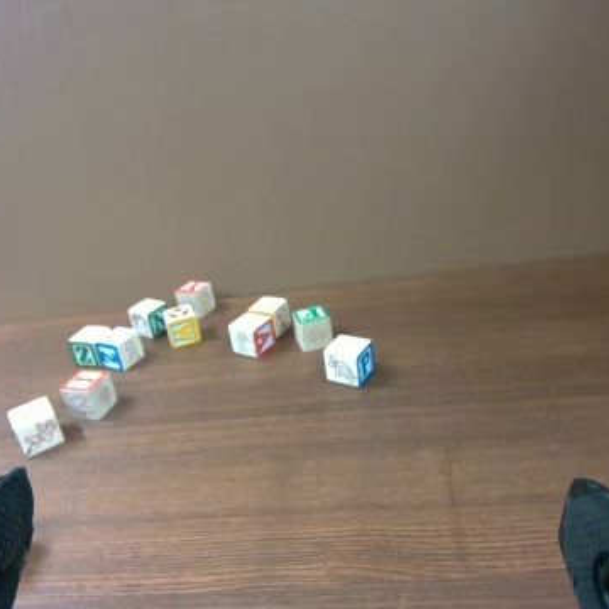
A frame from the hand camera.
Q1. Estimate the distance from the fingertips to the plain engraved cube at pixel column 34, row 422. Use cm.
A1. My estimate: 38.2 cm.

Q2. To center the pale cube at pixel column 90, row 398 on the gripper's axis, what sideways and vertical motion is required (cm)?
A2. Go 17.2 cm to the left and 18.6 cm down.

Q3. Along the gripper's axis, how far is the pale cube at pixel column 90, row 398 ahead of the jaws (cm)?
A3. 30.3 cm forward.

